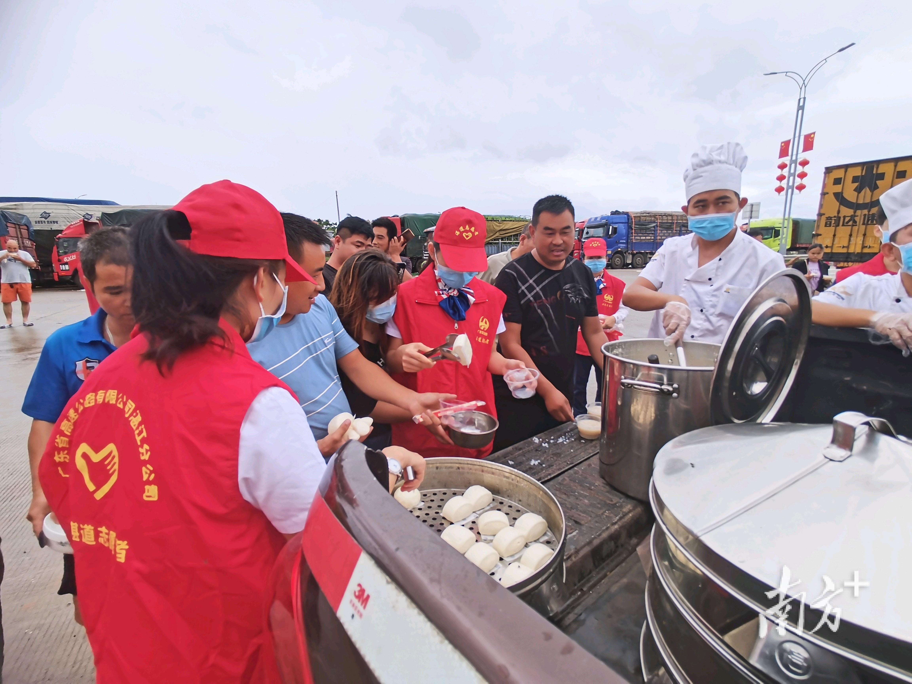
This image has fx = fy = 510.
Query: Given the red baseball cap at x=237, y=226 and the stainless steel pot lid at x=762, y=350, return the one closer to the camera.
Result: When the red baseball cap at x=237, y=226 and the stainless steel pot lid at x=762, y=350 are compared by distance to the camera, the closer is the red baseball cap.
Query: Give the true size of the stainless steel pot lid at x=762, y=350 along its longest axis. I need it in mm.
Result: The overall length of the stainless steel pot lid at x=762, y=350 works out to 343 mm.
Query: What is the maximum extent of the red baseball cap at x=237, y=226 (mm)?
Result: The longest visible dimension of the red baseball cap at x=237, y=226 is 274 mm.
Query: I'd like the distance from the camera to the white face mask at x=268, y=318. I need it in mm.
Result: The depth of the white face mask at x=268, y=318 is 1032 mm.
